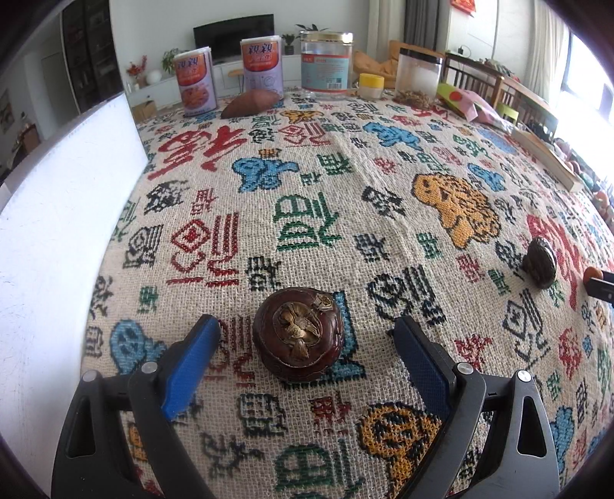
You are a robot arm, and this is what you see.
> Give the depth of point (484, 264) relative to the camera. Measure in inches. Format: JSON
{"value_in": 5.3}
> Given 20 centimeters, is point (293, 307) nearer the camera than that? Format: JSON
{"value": true}
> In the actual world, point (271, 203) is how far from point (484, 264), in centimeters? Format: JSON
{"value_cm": 16.5}
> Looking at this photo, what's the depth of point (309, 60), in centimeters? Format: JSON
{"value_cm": 28.3}
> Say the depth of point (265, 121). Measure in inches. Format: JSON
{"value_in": 10.9}
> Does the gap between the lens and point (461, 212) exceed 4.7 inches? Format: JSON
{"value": true}
